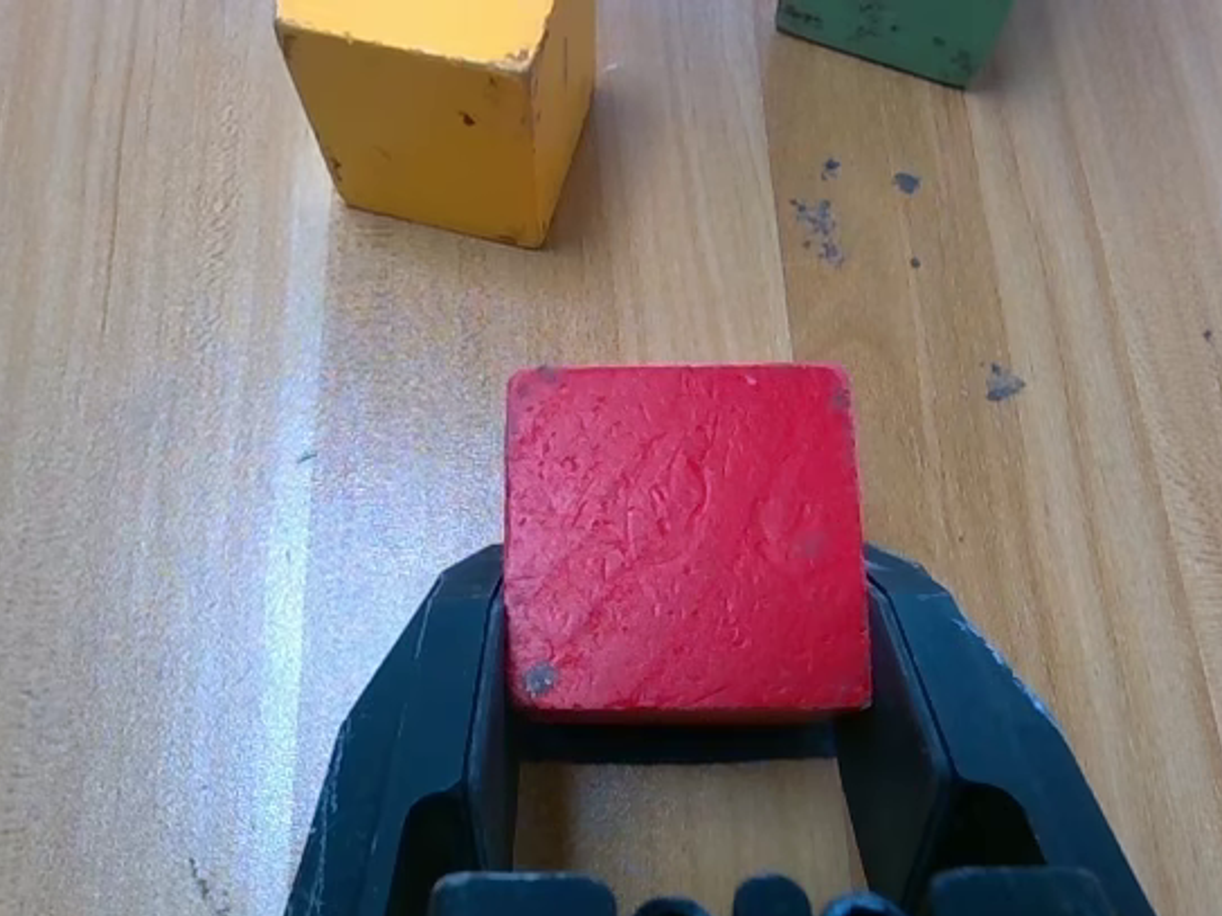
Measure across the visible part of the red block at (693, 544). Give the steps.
Physical size: about 4.2 cm
Edge pixels: (504, 547), (862, 542)
Size in the image = sqrt((862 - 504)^2 + (547 - 542)^2) = 358 px
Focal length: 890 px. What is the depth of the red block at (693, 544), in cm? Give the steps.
Depth = focal length * physical size / size in the image = 890 * 4.2 / 358 = 10.4 cm
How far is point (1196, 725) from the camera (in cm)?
13.4
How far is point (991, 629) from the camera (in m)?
0.139
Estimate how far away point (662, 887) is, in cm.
12.7
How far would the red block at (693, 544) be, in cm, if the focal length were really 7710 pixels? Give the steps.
Depth = focal length * physical size / size in the image = 7710 * 4.2 / 358 = 90.5 cm
